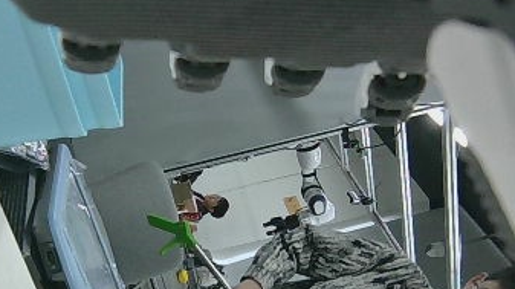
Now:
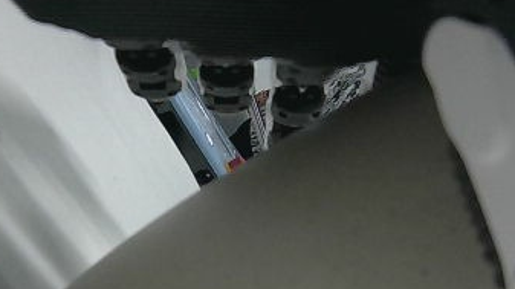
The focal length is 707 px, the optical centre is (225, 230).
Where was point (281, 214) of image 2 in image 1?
out of view
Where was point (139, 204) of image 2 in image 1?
out of view
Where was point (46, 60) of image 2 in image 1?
out of view
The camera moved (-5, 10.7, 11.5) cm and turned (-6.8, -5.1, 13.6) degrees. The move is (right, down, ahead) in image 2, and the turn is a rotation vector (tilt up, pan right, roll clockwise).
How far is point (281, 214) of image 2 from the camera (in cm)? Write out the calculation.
Match in image 1: out of view, so can't triangulate
Estimated depth ≈ 11.1 cm
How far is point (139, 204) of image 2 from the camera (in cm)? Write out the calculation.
Match in image 1: out of view, so can't triangulate
Estimated depth ≈ 36.2 cm
